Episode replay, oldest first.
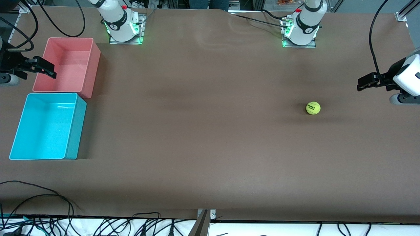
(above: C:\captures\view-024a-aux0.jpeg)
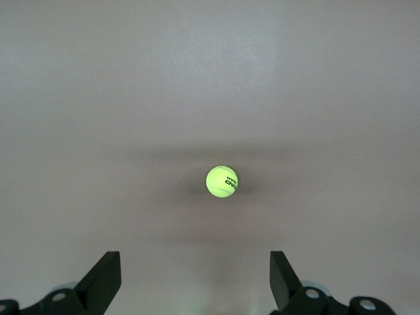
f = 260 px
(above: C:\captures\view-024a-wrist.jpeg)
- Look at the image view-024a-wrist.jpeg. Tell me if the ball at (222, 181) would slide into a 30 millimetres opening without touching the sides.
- no
